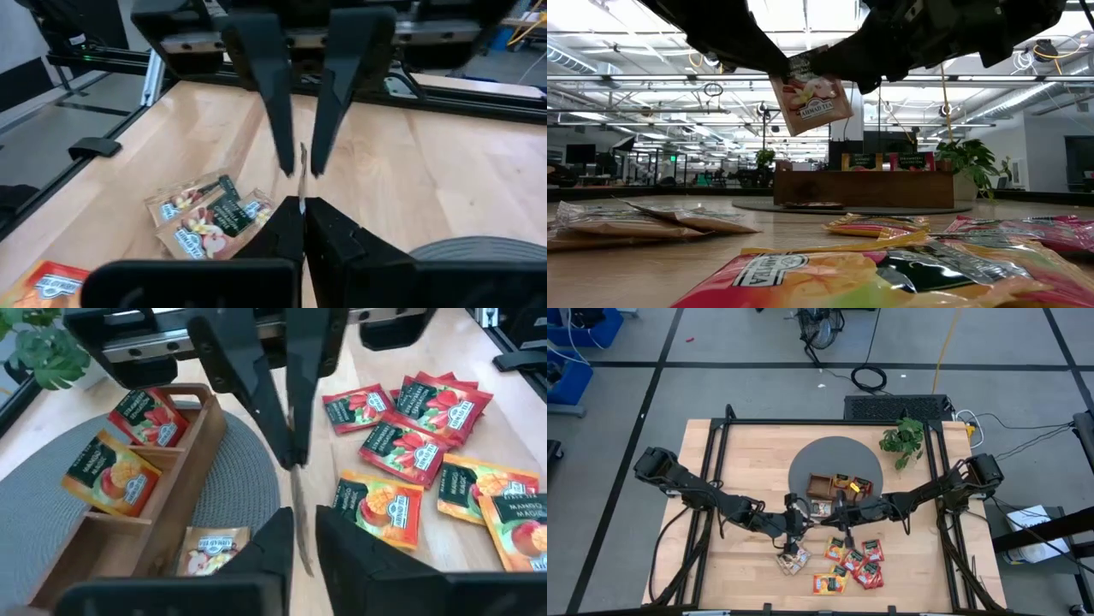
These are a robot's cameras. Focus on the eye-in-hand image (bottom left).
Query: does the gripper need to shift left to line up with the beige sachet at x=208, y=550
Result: Yep.
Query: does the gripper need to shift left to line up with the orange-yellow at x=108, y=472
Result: Yep.
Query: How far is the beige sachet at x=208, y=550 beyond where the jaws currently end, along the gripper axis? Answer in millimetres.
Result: Roughly 112 mm.
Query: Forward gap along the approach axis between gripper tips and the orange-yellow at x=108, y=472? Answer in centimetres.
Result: Roughly 15.0 cm.
